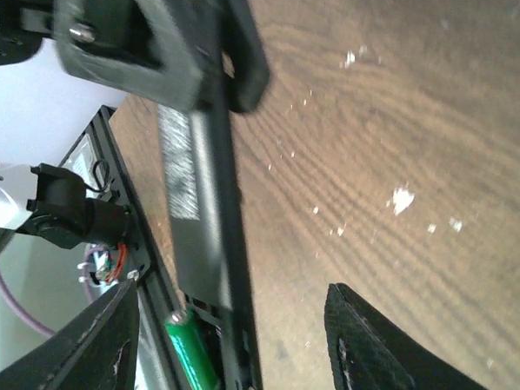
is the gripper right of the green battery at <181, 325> Yes
